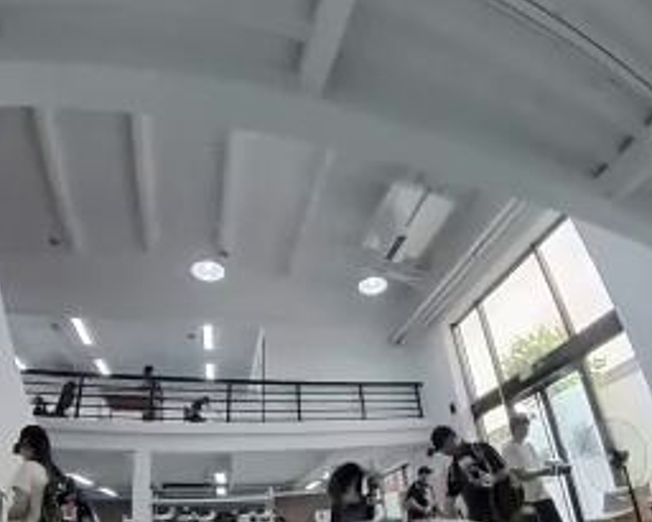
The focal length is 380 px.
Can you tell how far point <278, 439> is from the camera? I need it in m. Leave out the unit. 6.136
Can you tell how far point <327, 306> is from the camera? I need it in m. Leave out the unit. 8.006
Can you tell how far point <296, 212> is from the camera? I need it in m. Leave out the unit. 6.840
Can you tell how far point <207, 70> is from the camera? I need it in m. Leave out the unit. 1.477
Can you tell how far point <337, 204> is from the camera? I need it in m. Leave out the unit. 6.677
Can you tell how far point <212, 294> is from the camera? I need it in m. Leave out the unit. 7.445
